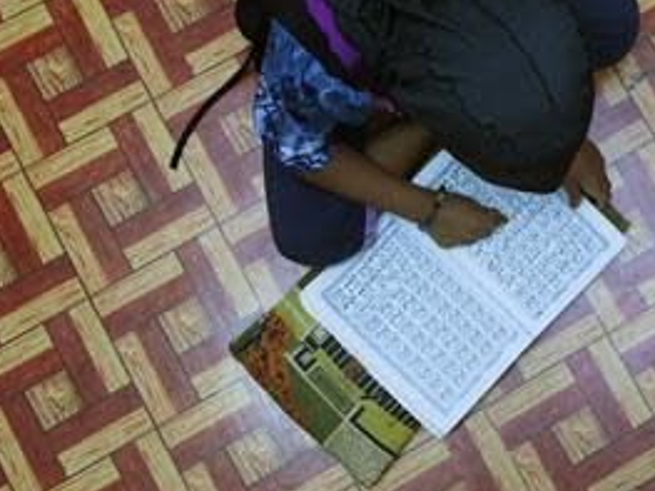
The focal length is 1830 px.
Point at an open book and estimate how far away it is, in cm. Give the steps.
Position in the image: (459, 295)
Edges: (352, 352), (603, 218)
Size in the image = √((603 − 352)² + (352 − 218)²) = 285 px
Physical size ≈ 45.5 cm
Distance = focal length × physical size ÷ size in the image = 1830 × 45.5 ÷ 285 = 292.2 cm
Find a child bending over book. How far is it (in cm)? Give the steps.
Position in the image: (417, 56)
Edges: (202, 105), (636, 36)
Size in the image = √((636 − 202)² + (105 − 36)²) = 439 px
Physical size ≈ 52.0 cm
Distance = focal length × physical size ÷ size in the image = 1830 × 52.0 ÷ 439 = 216.8 cm
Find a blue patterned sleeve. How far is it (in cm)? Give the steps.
Position in the image: (302, 103)
Edges: (275, 21), (322, 168)
Size in the image = √((322 − 275)² + (168 − 21)²) = 154 px
Physical size ≈ 20.4 cm
Distance = focal length × physical size ÷ size in the image = 1830 × 20.4 ÷ 154 = 242.4 cm
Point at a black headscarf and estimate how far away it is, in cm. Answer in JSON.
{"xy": [471, 41], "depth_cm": 206.0}
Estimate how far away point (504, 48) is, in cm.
206.9
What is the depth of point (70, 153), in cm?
299.8
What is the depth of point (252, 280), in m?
2.98
